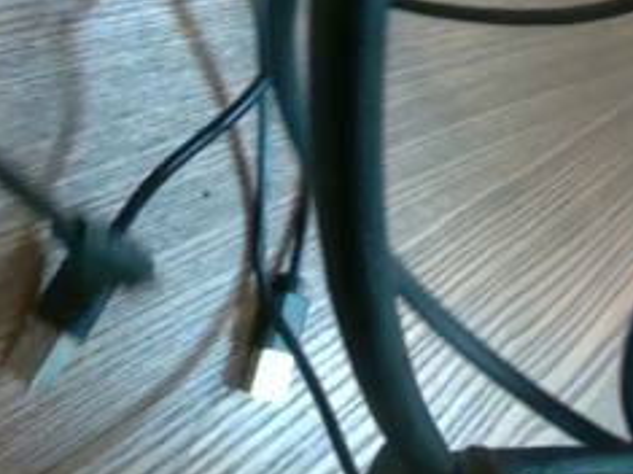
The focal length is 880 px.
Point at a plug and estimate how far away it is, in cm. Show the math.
Pixel: (268, 362)
Edge pixels: (261, 400), (293, 275)
Size in the image = sqrt((293 - 261)^2 + (400 - 275)^2) = 129 px
Actual size: about 3.6 cm
Depth = focal length * actual size / size in the image = 880 * 3.6 / 129 = 24.6 cm
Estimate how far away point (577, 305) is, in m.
0.436
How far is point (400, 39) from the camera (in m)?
0.289
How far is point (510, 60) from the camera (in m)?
0.355
